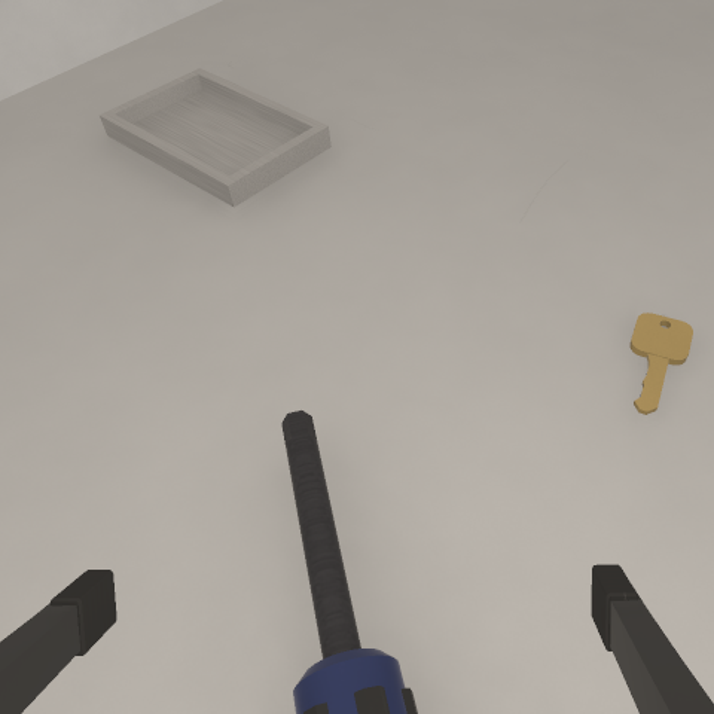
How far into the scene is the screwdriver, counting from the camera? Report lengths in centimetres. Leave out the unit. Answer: 15.0
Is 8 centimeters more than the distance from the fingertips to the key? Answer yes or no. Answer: No
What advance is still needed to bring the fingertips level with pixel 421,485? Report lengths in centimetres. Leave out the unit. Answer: 5.6
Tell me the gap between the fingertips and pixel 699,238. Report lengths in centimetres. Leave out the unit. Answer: 21.3
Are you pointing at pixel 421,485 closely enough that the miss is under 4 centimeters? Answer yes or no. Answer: Yes
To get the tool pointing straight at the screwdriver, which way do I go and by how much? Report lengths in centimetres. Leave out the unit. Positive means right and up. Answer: (-0.1, -1.4)
